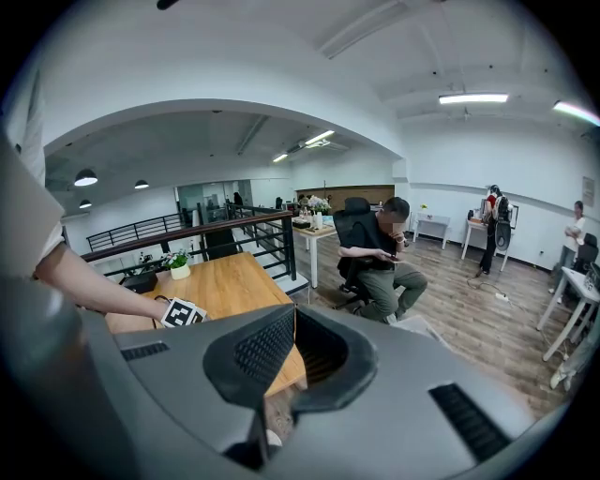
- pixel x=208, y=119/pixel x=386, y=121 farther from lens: pixel x=208, y=119
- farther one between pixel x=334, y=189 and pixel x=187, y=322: pixel x=334, y=189
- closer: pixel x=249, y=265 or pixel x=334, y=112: pixel x=249, y=265
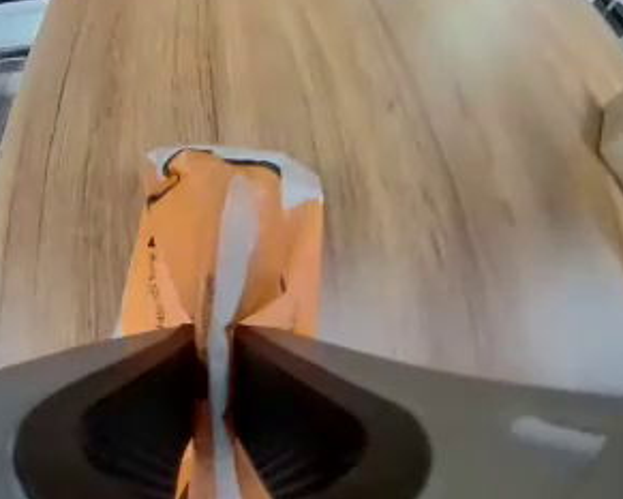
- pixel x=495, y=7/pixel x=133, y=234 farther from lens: pixel x=495, y=7
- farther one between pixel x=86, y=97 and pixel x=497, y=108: pixel x=497, y=108
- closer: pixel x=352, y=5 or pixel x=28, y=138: pixel x=28, y=138
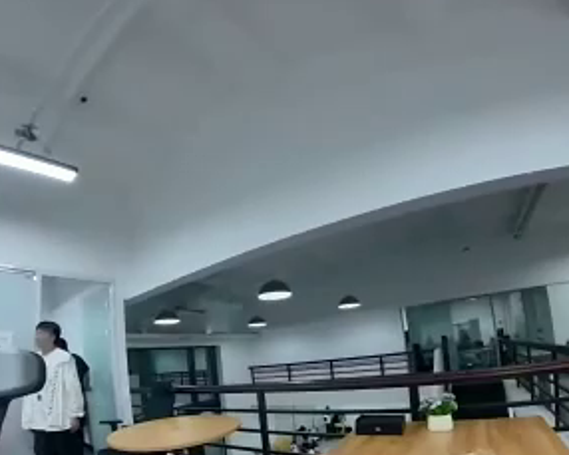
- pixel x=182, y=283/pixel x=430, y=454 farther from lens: pixel x=182, y=283
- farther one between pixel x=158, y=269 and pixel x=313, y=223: pixel x=158, y=269
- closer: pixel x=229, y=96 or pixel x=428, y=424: pixel x=428, y=424
